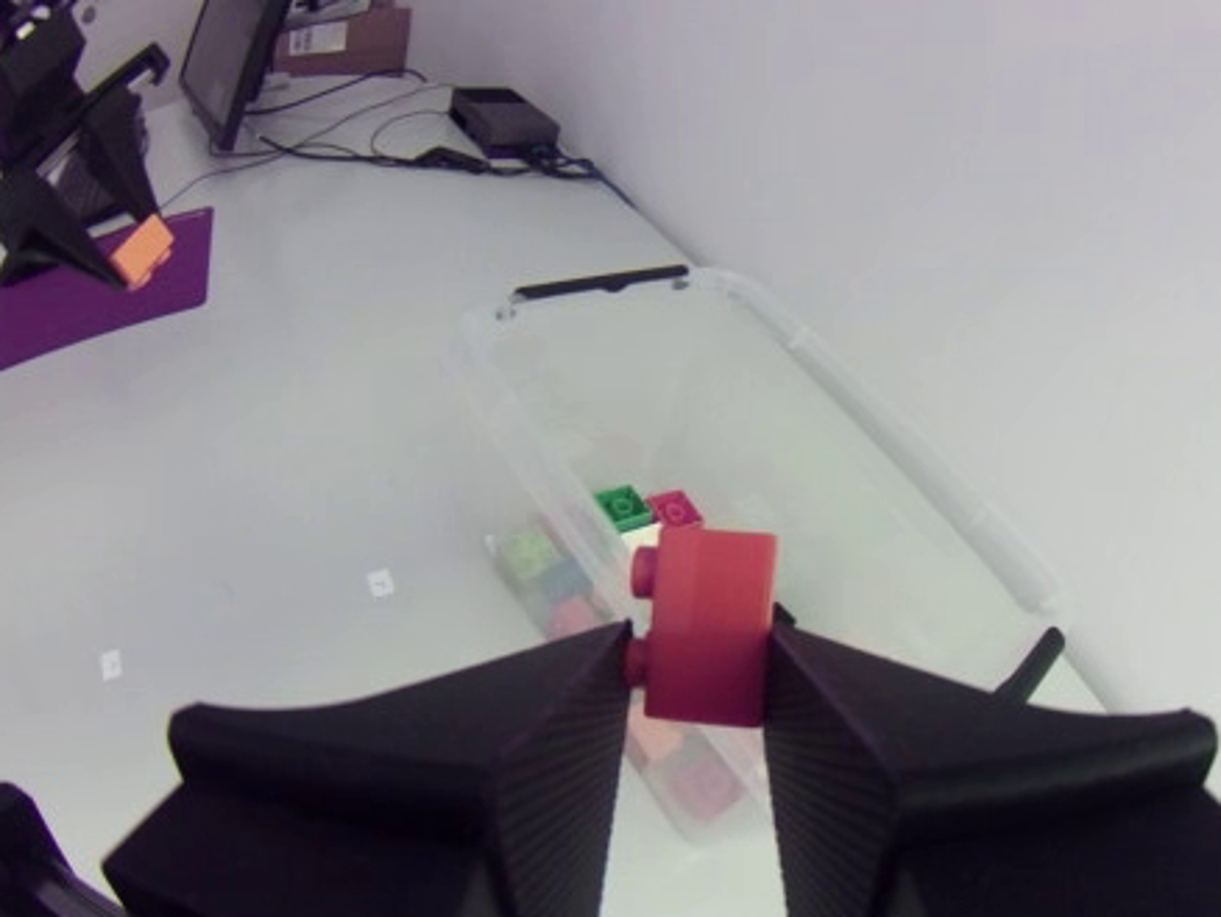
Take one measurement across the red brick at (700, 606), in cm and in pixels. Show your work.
True size: about 3.1 cm
Endpoints: (693, 721), (705, 531)
Size in the image = sqrt((705 - 693)^2 + (721 - 531)^2) = 190 px
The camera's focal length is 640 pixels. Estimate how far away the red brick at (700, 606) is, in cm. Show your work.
Depth = focal length * true size / size in the image = 640 * 3.1 / 190 = 10.4 cm
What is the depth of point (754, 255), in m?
0.694
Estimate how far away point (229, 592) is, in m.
0.311
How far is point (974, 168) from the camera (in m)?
0.463
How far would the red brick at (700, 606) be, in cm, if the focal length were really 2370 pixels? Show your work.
Depth = focal length * true size / size in the image = 2370 * 3.1 / 190 = 38.7 cm
